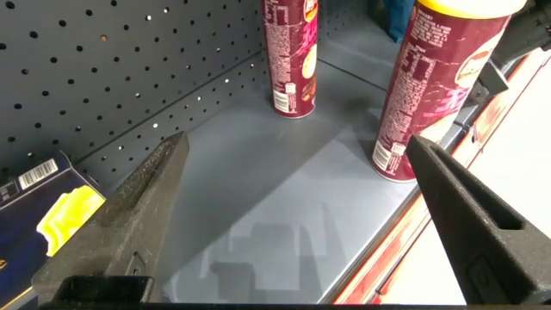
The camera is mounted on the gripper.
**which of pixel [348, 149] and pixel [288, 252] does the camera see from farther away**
pixel [348, 149]

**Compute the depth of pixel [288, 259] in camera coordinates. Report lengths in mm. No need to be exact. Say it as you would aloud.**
two hundred ninety-four millimetres

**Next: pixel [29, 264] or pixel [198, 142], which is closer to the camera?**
pixel [29, 264]

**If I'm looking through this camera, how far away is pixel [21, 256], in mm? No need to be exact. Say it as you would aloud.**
two hundred sixty-two millimetres

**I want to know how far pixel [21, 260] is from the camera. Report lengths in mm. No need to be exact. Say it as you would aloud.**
two hundred sixty-five millimetres

